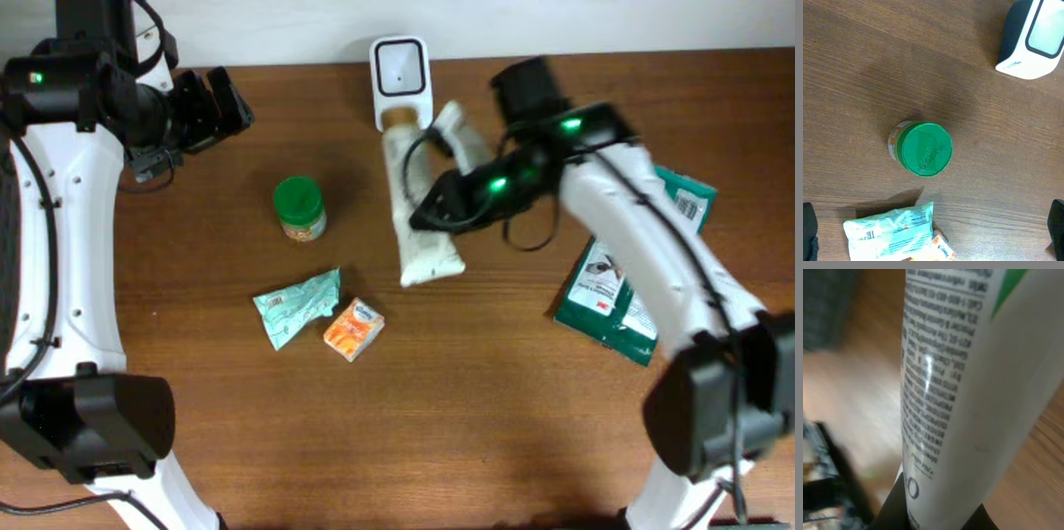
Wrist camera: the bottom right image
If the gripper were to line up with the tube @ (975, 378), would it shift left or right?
right
